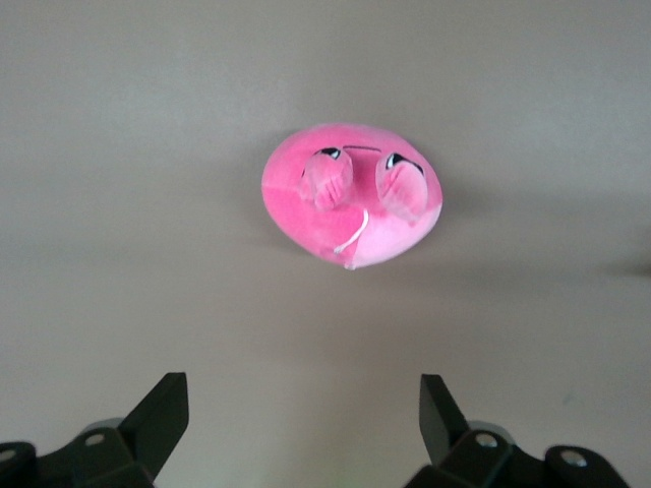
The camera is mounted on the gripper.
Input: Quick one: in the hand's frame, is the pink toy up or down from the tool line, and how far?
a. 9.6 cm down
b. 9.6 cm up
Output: b. 9.6 cm up
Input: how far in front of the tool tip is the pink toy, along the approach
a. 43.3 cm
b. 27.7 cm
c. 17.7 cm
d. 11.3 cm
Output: c. 17.7 cm
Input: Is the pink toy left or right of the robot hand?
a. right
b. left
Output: a. right
